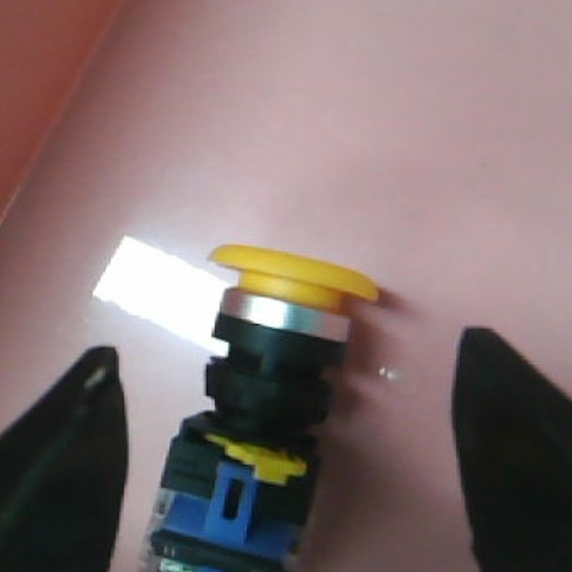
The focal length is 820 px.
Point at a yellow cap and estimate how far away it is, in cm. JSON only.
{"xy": [275, 274], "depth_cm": 17.2}
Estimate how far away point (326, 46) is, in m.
0.22
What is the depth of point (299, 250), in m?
0.21
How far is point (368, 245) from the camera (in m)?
0.21
